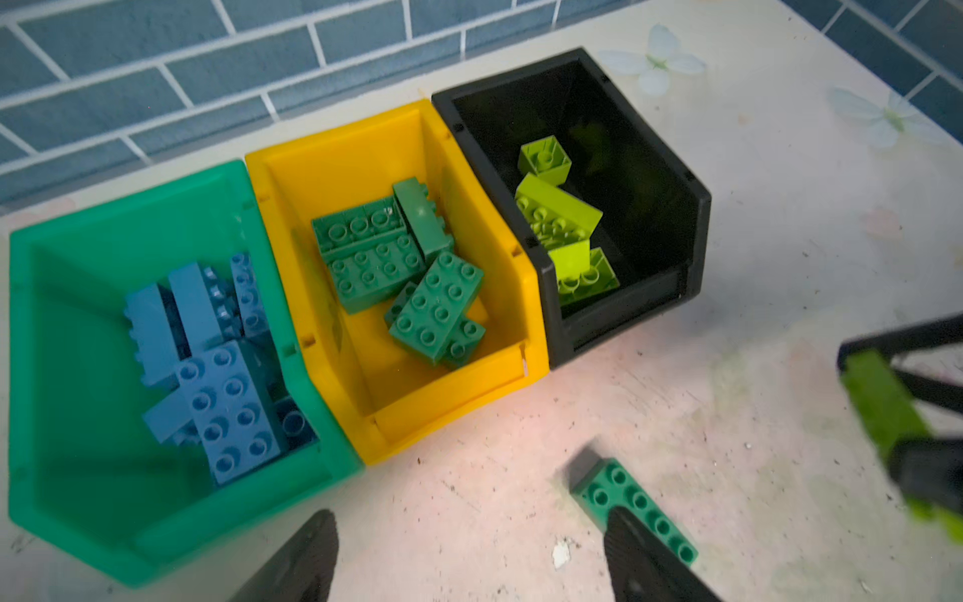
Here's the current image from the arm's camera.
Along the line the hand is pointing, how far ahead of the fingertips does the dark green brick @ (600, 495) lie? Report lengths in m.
Something like 0.074 meters.
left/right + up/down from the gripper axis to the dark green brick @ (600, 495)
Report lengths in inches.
Go 3.1 inches right and 3.3 inches down.
